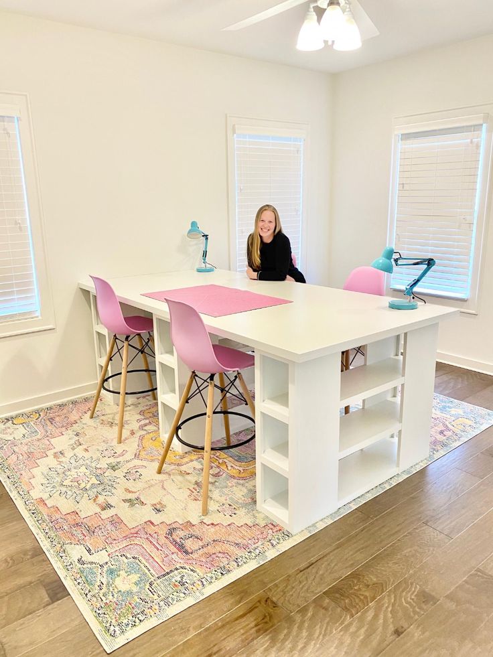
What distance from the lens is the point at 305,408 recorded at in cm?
208

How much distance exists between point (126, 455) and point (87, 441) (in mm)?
321

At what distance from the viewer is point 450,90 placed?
3912 millimetres

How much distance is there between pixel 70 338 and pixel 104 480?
1.35 metres

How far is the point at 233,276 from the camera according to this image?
3.74m

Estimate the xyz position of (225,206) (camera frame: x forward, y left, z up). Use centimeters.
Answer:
(421, 17, 100)

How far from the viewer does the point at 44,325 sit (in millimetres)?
3494

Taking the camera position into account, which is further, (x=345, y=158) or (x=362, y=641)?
(x=345, y=158)

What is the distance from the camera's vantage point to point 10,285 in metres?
3.31

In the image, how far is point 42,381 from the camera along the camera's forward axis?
3562 mm

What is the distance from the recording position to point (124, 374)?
300cm

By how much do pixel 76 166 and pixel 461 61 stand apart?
2.90 meters

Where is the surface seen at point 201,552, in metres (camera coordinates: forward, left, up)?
(2.08, 0.18, -0.91)

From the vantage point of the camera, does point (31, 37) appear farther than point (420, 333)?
Yes

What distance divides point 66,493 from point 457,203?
344cm

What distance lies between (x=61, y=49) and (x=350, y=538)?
3282mm

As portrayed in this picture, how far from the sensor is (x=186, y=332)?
2311mm

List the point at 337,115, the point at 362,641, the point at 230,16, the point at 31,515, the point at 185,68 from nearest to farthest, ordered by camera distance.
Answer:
the point at 362,641, the point at 31,515, the point at 230,16, the point at 185,68, the point at 337,115

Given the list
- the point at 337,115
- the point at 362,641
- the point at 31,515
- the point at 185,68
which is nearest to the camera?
the point at 362,641

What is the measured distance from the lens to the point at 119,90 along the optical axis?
11.5 feet

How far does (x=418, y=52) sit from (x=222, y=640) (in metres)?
4.21

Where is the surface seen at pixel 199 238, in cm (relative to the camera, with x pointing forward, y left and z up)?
(408, 38, 72)

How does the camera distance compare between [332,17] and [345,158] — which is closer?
[332,17]
